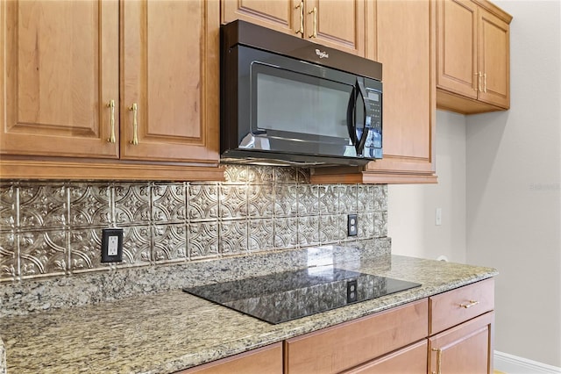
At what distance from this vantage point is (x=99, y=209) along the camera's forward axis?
146cm

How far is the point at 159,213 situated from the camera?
1.59 meters

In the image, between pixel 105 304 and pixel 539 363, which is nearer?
pixel 105 304

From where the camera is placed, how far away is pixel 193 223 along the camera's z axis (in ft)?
5.52

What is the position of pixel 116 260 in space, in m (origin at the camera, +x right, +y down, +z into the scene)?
(-0.56, 0.25, 1.48)

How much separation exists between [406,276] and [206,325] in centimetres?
99

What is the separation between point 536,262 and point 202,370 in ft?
8.30

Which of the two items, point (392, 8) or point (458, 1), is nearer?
point (392, 8)

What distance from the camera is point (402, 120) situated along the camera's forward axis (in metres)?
2.03

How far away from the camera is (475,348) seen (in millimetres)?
1979

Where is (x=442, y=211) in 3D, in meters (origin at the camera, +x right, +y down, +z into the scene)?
(1.10, 0.16, 2.97)

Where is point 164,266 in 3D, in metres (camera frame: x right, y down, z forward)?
(-0.42, 0.29, 1.59)

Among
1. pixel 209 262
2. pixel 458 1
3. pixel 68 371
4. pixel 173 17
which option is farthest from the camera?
pixel 458 1

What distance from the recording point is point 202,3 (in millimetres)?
1387

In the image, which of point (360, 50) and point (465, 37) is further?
point (465, 37)

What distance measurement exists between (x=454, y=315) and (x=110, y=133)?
4.95 feet

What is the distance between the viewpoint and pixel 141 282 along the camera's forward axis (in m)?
1.53

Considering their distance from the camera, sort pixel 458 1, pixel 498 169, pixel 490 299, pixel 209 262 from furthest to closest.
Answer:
pixel 498 169 > pixel 458 1 > pixel 490 299 > pixel 209 262

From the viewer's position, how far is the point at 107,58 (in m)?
1.20

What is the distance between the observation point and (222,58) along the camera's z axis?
1.43 m

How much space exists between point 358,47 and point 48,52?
1214 mm

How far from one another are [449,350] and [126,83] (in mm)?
1589

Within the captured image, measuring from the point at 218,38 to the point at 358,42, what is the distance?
2.29 feet
